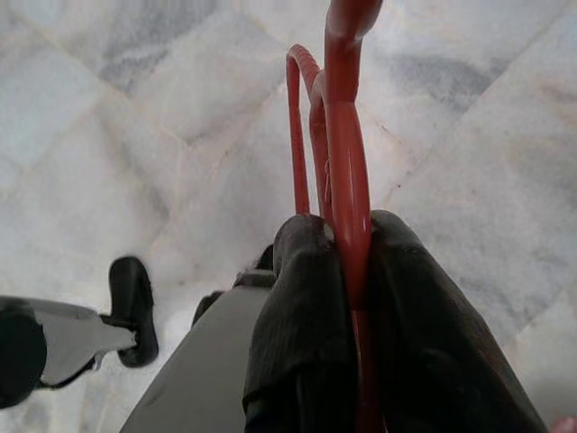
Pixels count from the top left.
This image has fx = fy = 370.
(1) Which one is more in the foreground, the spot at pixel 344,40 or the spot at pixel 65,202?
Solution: spot at pixel 344,40
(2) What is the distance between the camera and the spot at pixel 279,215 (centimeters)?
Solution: 63.8
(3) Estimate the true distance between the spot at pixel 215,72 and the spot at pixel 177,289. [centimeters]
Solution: 39.5
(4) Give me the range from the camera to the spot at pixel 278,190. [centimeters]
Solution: 64.0
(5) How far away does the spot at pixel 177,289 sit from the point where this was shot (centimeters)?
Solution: 65.2
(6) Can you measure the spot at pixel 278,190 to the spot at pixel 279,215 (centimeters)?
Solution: 4.3
